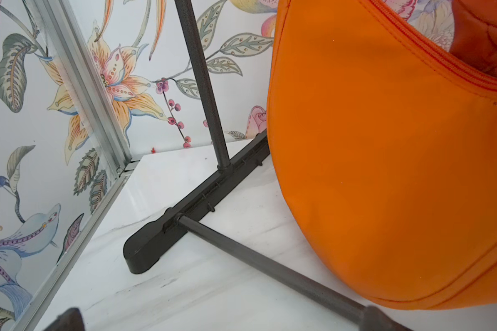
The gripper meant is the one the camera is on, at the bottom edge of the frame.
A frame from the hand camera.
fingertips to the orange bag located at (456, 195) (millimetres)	133
